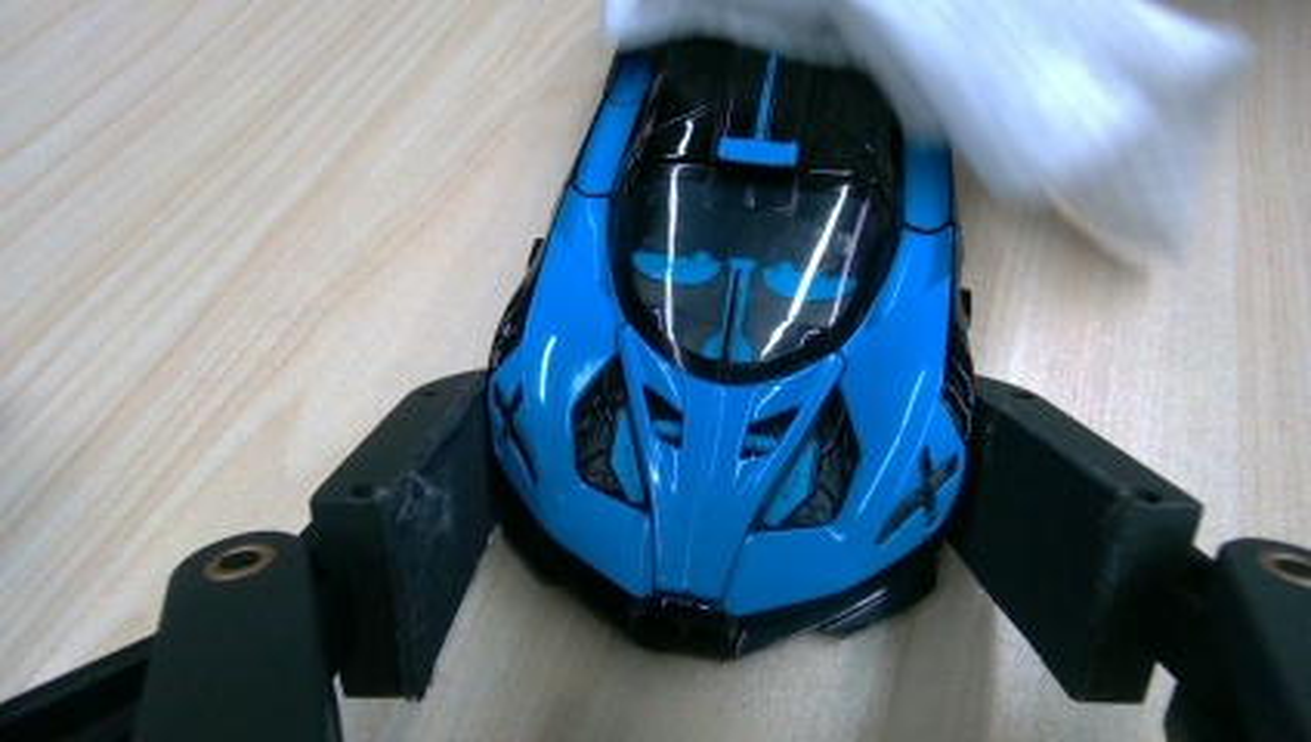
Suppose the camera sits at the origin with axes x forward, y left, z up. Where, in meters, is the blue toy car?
(0.082, -0.009, -0.001)

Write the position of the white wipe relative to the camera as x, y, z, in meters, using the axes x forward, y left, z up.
(0.093, -0.059, 0.039)

